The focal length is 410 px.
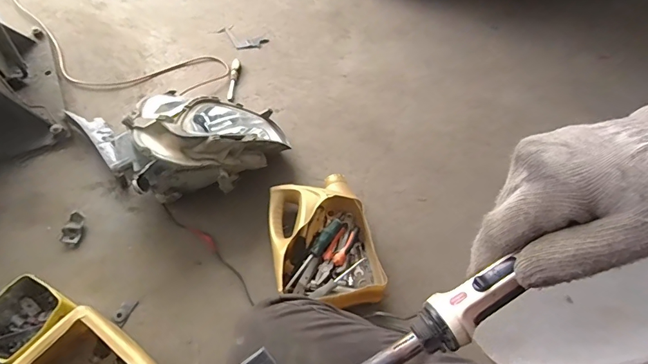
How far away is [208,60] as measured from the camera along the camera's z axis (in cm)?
124.5

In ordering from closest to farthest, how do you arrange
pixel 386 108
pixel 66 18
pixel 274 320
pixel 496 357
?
pixel 274 320
pixel 496 357
pixel 386 108
pixel 66 18

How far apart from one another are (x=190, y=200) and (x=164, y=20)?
72.9 centimetres

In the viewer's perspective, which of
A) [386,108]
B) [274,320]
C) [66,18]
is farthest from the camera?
[66,18]

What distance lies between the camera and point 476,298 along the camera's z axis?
0.223m

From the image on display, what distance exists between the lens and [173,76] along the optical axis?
1206 millimetres

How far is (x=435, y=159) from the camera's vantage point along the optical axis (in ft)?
3.410

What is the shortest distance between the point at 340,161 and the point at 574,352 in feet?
2.107

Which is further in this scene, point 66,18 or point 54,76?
point 66,18

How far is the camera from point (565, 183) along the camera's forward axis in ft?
0.674

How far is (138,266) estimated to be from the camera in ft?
2.881

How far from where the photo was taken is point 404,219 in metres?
0.954

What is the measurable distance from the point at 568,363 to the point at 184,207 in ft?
2.838

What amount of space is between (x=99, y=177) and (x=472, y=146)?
952mm

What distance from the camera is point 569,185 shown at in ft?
0.671

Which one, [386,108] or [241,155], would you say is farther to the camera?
[386,108]

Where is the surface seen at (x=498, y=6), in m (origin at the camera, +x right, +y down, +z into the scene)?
(0.605, -0.607, 1.412)

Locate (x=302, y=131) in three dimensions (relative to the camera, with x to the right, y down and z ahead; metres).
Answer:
(-0.058, -0.136, 1.095)

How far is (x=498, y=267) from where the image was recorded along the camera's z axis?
0.228m

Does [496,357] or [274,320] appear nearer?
[274,320]

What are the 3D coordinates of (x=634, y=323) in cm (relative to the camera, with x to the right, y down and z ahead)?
(63.2, 28.7, 83.0)

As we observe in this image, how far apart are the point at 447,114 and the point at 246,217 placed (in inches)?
24.37

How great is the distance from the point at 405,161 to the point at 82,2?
124.0 centimetres
